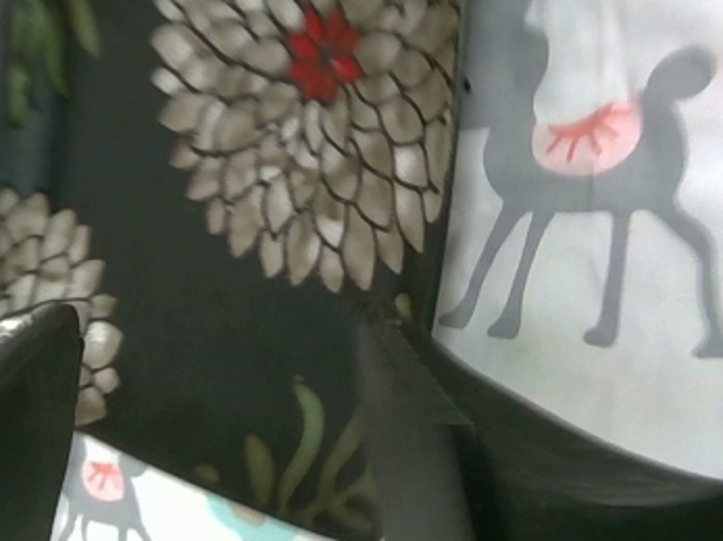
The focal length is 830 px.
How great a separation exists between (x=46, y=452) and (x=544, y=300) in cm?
14.3

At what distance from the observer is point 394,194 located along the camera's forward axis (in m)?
0.233

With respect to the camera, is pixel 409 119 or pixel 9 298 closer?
pixel 409 119

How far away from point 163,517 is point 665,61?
8.91 inches

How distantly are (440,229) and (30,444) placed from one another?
13.7 cm

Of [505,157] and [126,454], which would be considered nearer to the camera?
[505,157]

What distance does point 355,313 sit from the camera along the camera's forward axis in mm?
244

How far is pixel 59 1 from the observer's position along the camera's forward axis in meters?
0.288

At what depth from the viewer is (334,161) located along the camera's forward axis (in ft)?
0.807

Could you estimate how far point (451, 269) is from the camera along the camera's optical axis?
236 mm

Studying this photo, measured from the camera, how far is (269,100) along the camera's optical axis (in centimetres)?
25.6

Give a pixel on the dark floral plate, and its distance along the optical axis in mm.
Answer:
[234,150], 265 mm

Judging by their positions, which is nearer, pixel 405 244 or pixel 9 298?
pixel 405 244

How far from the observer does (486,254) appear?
230mm

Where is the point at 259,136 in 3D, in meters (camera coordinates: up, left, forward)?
(0.043, 0.033, 0.260)

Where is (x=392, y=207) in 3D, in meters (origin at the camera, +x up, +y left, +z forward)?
(0.018, -0.008, 0.234)

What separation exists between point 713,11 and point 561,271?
0.071 m

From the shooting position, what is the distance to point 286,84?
0.829 ft
